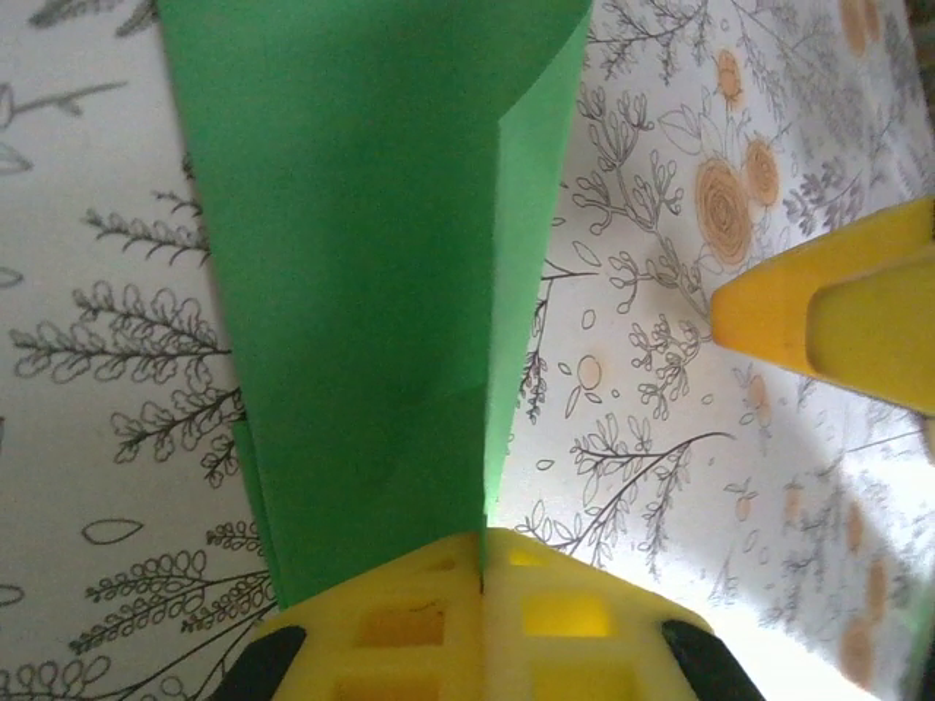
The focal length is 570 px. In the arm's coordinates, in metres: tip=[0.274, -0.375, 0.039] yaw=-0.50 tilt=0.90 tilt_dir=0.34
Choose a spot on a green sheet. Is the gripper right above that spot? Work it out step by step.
Green sheet: pixel (377, 139)
Spot straight below the gripper: (428, 547)
Error right in the picture ≈ -0.014 m
Error up in the picture ≈ 0.077 m
Picture right, in the arm's axes = (cos(yaw), sin(yaw)) = (cos(-0.50), sin(-0.50)) = (0.878, -0.479)
Picture up, in the arm's axes = (-sin(yaw), cos(yaw)) = (0.479, 0.878)
Move = error right × picture right + error up × picture up = -0.014 × (0.878, -0.479) + 0.077 × (0.479, 0.878) = (0.025, 0.074) m
New position = tip + move = (0.274, -0.375) + (0.025, 0.074) = (0.299, -0.301) m
Length of the move = √(0.025² + 0.074²) = 0.078 m
Lined up (within 0.02 m)? 0.078 ≥ 0.02, so no
